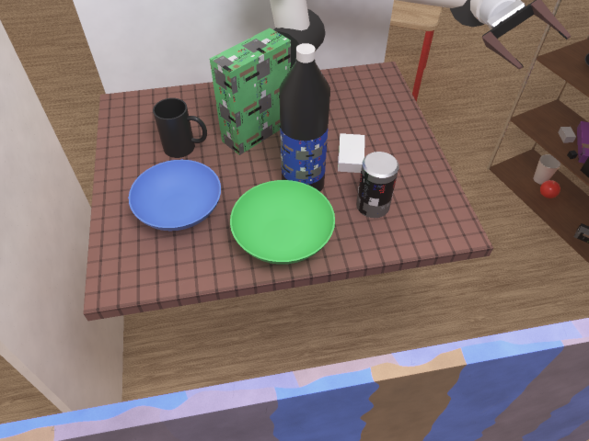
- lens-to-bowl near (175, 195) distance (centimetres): 102.7
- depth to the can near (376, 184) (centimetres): 91.5
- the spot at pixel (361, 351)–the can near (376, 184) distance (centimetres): 90.6
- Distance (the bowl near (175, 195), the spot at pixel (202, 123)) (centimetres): 15.8
